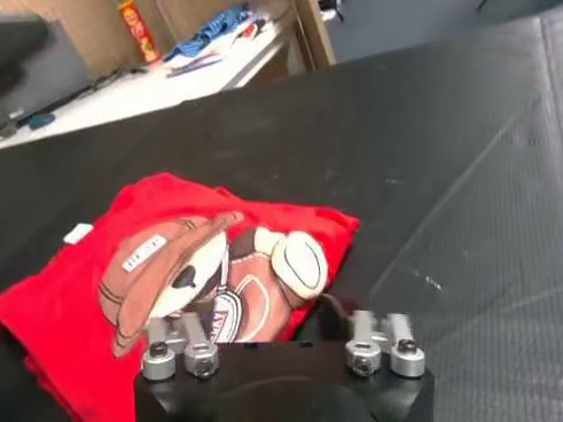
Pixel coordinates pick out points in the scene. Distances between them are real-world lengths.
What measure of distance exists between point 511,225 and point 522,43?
0.280 m

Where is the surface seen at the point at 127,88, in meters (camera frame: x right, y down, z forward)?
(-0.481, -0.381, 1.150)

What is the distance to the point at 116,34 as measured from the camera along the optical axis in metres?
1.621

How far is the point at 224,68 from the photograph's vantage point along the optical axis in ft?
2.941

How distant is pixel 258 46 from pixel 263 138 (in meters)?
0.593

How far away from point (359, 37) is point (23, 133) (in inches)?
115.33

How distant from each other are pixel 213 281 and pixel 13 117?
5.021 feet

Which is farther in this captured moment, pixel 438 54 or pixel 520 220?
pixel 438 54

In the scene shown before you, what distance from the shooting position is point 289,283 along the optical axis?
9.48 inches

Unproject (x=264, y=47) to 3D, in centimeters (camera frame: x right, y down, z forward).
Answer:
(-4.6, -41.9, 97.4)

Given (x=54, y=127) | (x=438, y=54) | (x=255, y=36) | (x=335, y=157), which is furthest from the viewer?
(x=54, y=127)

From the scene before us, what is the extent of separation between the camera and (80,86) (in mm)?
1488

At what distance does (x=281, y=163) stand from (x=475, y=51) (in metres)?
0.258

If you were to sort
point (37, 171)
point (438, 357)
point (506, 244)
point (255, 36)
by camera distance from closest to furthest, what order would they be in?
point (438, 357) → point (506, 244) → point (37, 171) → point (255, 36)

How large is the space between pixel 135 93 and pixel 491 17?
2602mm

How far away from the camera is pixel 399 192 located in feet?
1.013

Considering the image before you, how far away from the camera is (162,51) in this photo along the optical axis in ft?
5.038

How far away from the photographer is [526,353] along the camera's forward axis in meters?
0.185

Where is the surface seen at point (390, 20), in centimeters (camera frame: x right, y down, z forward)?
(95.7, -168.8, 344.1)

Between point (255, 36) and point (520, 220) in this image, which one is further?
point (255, 36)

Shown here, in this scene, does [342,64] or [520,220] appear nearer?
[520,220]

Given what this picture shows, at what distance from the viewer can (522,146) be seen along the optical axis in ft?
0.983

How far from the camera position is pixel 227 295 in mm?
241
